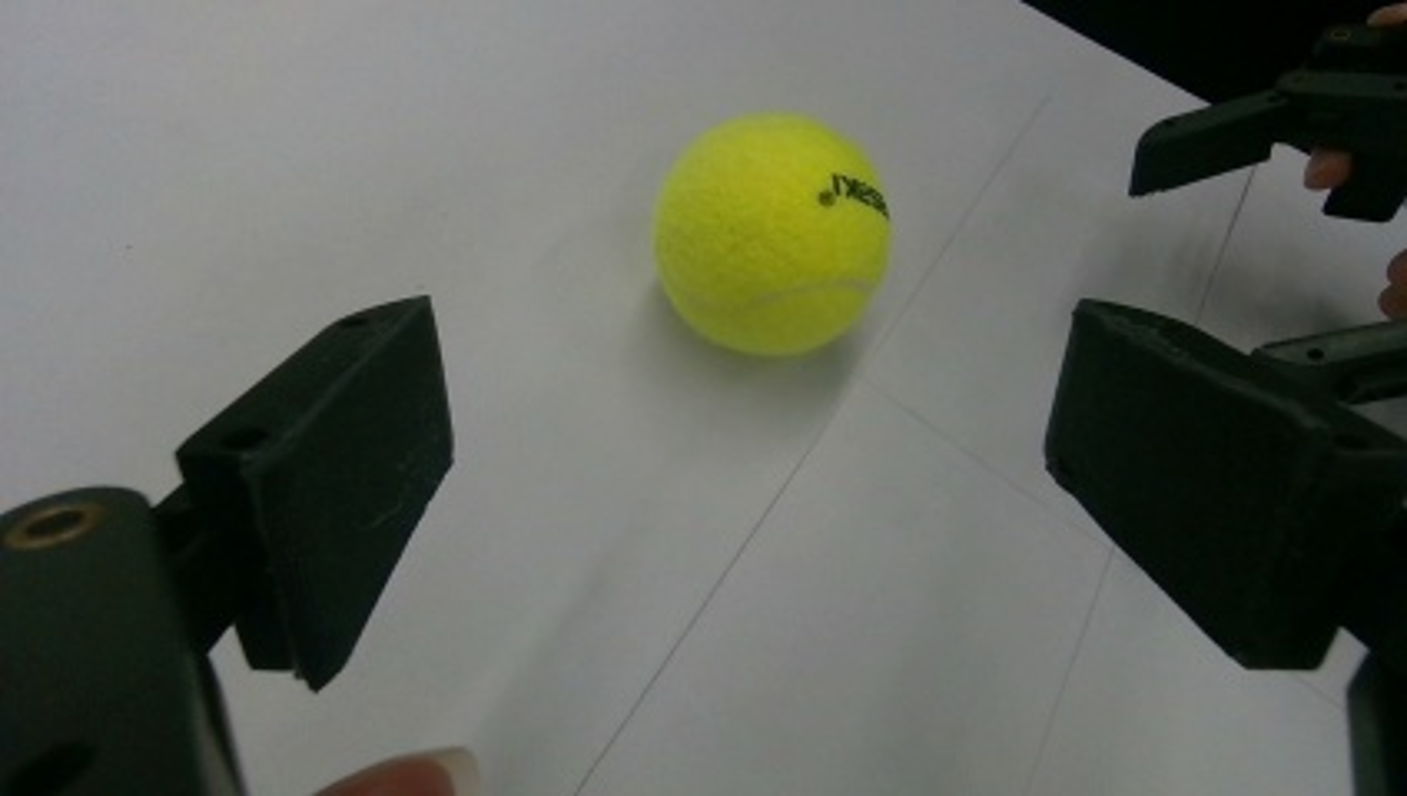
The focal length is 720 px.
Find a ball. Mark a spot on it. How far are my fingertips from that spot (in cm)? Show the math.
Where the fingertips would meet: at (735, 367), depth ≈ 10.8 cm
Ball: at (771, 233), depth ≈ 17.5 cm
Forward = object depth − fingertip depth = 17.5 − 10.8 = 6.7 cm
Right of the fingertips ≈ 1.2 cm
Down from the fingertips ≈ -3.5 cm
Straight-line distance = √(forward² + right² + down²) = √(6.7² + 1.2² + (-3.5)²) = 7.7 cm
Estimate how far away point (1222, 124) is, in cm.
22.4
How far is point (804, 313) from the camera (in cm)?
18.6
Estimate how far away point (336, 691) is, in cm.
16.1
